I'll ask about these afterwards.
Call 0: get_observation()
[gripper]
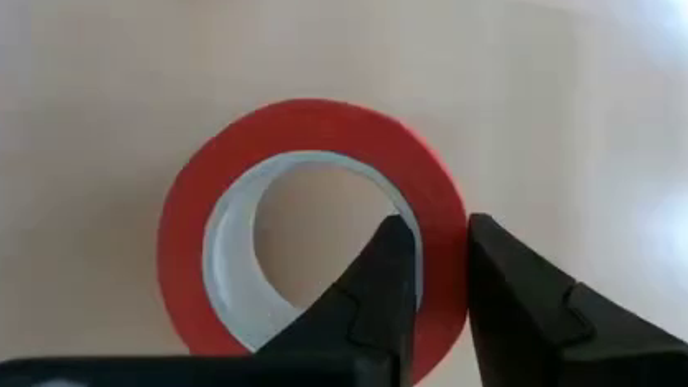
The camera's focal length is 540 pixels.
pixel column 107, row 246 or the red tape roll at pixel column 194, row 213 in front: The red tape roll at pixel column 194, row 213.
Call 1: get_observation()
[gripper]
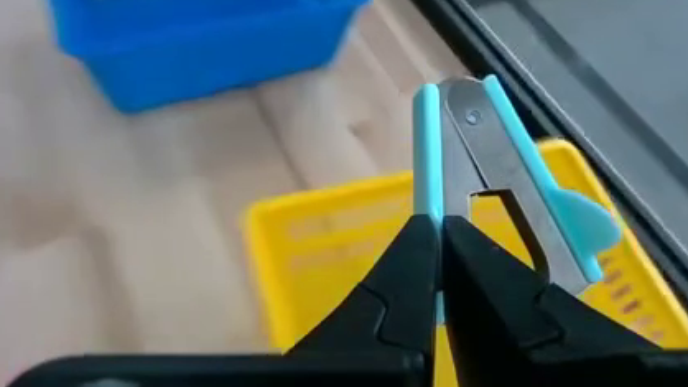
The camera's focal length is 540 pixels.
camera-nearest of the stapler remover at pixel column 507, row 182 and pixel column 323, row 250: The stapler remover at pixel column 507, row 182.
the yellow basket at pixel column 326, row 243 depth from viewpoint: 235 millimetres.
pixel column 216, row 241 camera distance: 260 millimetres.
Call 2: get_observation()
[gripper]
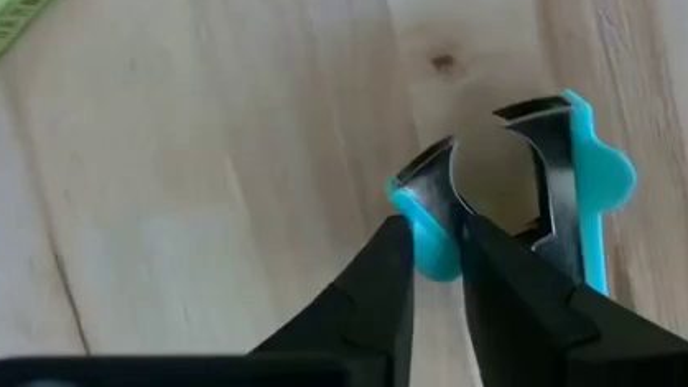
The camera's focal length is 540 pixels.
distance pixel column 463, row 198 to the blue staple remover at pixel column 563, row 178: 22 millimetres.
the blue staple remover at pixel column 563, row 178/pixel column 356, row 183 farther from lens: Pixel column 356, row 183.
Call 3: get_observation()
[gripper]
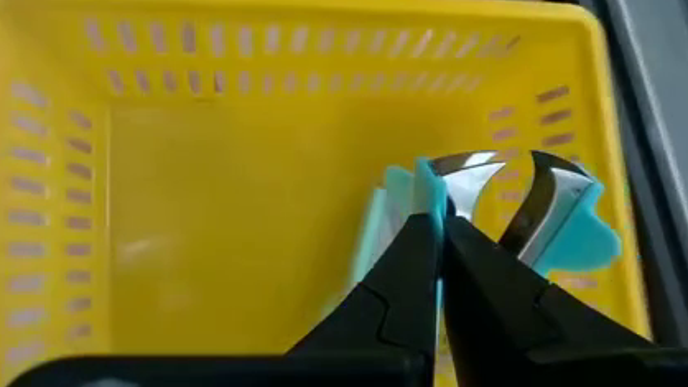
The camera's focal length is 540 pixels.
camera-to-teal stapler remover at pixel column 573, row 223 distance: 115 millimetres.
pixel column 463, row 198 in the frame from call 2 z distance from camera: 115 millimetres.
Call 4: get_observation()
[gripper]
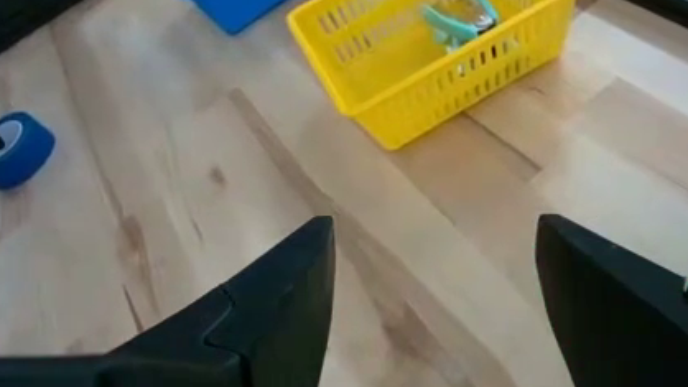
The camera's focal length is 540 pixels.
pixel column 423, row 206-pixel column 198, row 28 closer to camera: Pixel column 423, row 206.
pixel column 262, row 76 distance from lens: 412 millimetres.
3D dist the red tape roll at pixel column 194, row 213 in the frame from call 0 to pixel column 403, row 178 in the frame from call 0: 41 millimetres.
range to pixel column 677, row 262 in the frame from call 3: 186 millimetres.
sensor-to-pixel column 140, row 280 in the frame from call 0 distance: 132 millimetres.
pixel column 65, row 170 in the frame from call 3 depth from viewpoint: 142 millimetres.
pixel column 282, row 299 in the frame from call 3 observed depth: 171 millimetres.
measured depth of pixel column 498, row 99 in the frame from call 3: 175 millimetres.
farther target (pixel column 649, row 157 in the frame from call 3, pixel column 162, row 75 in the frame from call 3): Pixel column 649, row 157 in the frame from call 3.
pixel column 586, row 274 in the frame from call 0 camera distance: 169 millimetres.
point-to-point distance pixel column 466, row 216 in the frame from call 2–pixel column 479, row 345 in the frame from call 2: 25 millimetres.
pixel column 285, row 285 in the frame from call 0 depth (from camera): 145 millimetres.
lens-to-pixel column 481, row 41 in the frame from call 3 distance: 150 millimetres.
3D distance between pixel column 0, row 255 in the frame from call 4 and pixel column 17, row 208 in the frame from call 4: 42 millimetres.
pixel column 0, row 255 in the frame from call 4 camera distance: 409 millimetres.
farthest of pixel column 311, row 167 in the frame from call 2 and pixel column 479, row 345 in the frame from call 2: Pixel column 311, row 167 in the frame from call 2.
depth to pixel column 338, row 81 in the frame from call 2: 118 millimetres.
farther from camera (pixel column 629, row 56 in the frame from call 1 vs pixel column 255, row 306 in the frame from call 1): Pixel column 629, row 56 in the frame from call 1.
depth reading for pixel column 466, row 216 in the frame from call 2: 106 millimetres.
